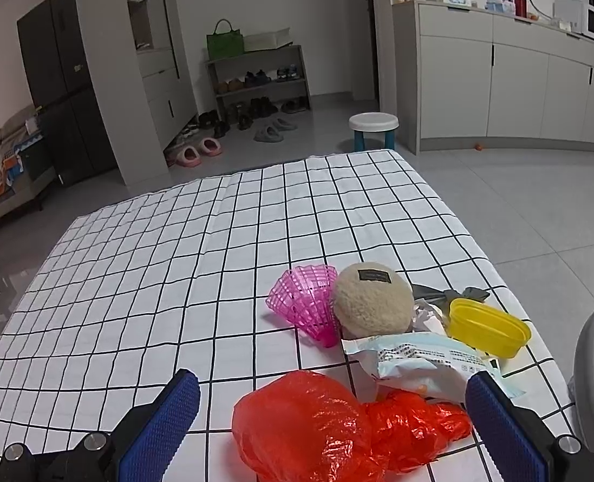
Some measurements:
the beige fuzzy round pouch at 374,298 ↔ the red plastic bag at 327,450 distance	13.0 cm
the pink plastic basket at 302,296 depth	27.7 cm
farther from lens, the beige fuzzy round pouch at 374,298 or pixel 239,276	pixel 239,276
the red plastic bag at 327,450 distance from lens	11.3 cm
